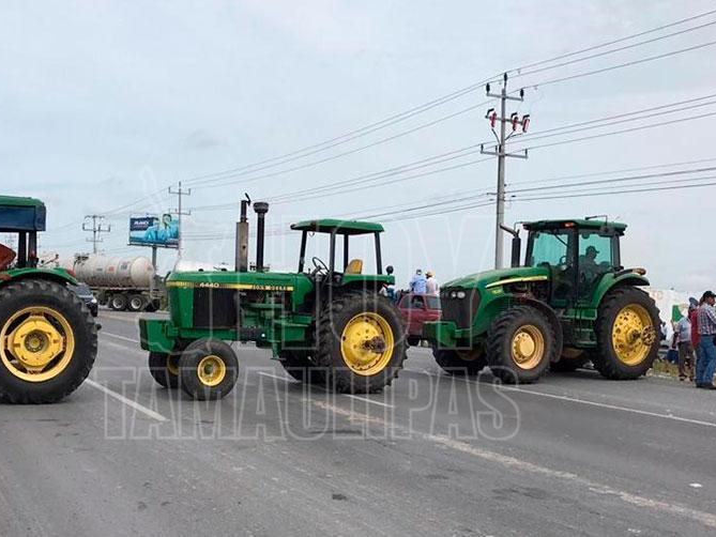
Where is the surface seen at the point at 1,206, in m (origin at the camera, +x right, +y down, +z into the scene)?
(-4.04, -0.70, 9.30)

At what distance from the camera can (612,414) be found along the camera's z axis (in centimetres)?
982

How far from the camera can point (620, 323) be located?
1374 centimetres

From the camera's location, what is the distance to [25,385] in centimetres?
900

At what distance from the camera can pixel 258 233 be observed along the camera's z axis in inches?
424

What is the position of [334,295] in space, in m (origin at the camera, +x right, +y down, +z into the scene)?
(-0.32, 0.37, 11.28)

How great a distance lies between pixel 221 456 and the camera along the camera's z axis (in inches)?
272

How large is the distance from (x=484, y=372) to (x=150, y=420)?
7224 millimetres

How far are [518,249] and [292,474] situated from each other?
8.20 m

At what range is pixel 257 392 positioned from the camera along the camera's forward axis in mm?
10793

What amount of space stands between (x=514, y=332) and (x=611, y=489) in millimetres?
6246

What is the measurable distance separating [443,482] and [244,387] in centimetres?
533

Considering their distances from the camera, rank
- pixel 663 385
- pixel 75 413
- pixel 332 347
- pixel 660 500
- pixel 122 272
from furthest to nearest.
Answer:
pixel 122 272
pixel 663 385
pixel 332 347
pixel 75 413
pixel 660 500

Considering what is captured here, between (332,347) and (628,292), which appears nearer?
(332,347)

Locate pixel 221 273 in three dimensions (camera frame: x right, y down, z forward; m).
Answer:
(-1.78, 0.06, 10.72)

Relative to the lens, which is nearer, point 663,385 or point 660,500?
point 660,500

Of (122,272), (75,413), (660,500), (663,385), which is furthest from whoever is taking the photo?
(122,272)

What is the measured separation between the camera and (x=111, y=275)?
140ft

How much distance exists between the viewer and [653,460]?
7280 mm

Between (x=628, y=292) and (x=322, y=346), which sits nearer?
(x=322, y=346)

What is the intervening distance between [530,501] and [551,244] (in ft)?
28.5

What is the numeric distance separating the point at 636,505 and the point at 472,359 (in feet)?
25.9

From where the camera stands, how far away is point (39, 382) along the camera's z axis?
9100 mm
